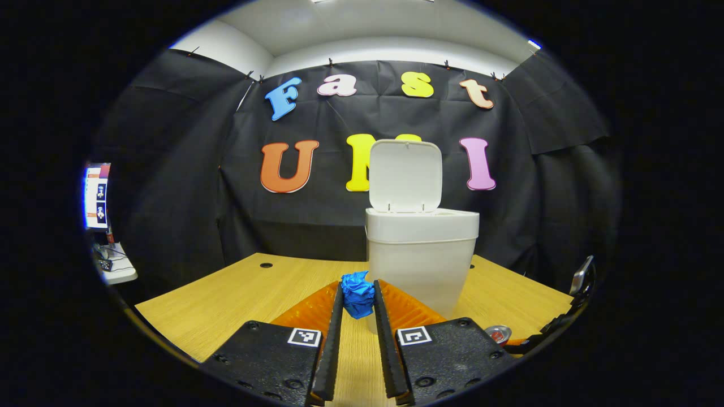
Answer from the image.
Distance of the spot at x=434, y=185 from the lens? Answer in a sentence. The spot at x=434, y=185 has a depth from the camera of 0.419 metres.
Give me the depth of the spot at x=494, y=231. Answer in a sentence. Seen from the camera, the spot at x=494, y=231 lies at a depth of 0.685 metres.
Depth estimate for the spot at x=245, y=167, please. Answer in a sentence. The camera sees the spot at x=245, y=167 at a depth of 0.750 metres.
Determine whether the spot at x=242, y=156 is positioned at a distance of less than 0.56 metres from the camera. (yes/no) no
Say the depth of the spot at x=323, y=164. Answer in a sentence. The camera sees the spot at x=323, y=164 at a depth of 0.762 metres.
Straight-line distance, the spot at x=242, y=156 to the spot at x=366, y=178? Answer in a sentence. Between the spot at x=242, y=156 and the spot at x=366, y=178, the distance is 0.647 metres.
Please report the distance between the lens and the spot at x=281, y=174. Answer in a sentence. From the viewpoint of this photo, the spot at x=281, y=174 is 0.764 metres away.
